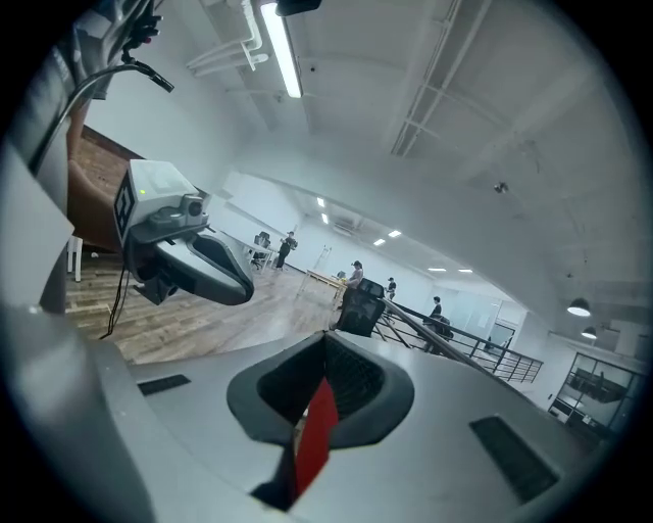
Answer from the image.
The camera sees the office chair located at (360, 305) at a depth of 183.7 centimeters.
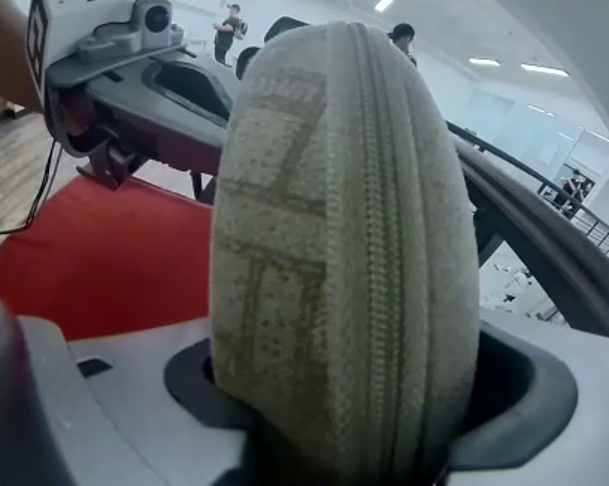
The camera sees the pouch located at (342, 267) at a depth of 6.9 centimeters.
